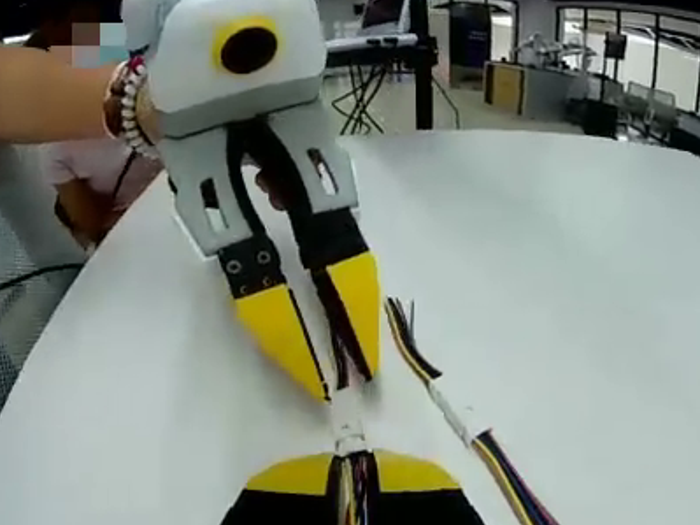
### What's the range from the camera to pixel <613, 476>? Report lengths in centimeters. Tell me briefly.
The camera sees pixel <613, 476> at a depth of 10.5cm.

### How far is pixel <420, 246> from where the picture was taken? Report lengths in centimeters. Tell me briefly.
Relative to the camera, pixel <420, 246> sits at a depth of 26.0cm.

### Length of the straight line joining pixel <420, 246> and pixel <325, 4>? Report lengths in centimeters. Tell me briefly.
Between pixel <420, 246> and pixel <325, 4>, the distance is 648.6cm.

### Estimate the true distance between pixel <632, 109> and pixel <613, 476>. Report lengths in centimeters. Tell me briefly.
Straight-line distance, pixel <632, 109> to pixel <613, 476>: 527.4cm.

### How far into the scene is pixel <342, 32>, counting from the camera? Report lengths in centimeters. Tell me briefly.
Pixel <342, 32> lies at roughly 531.0cm from the camera.

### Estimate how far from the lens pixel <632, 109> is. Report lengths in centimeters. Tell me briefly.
From where the picture was taken, pixel <632, 109> is about 343.2cm away.

